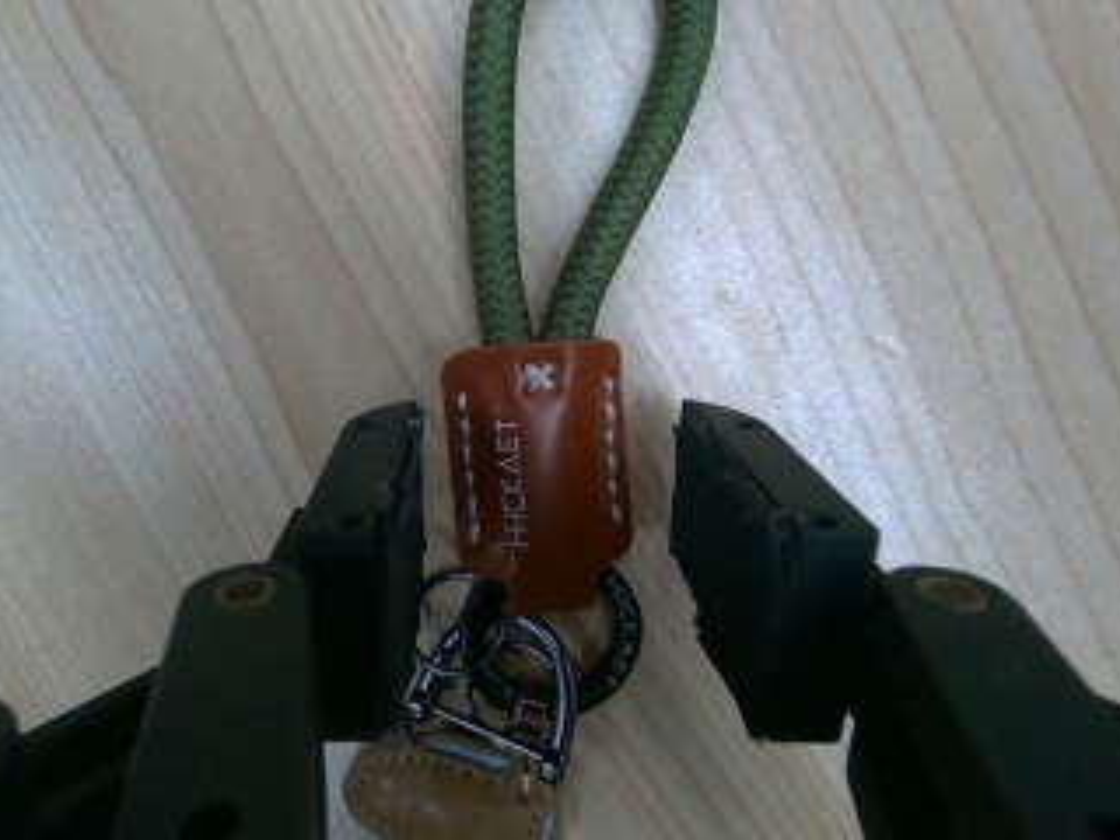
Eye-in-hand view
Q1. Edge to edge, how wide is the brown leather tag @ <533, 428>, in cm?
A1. Approx. 2.5 centimetres.

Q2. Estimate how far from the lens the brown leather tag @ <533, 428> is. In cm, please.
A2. Approx. 10.4 centimetres.

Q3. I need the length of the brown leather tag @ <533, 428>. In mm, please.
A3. Approx. 38 millimetres.

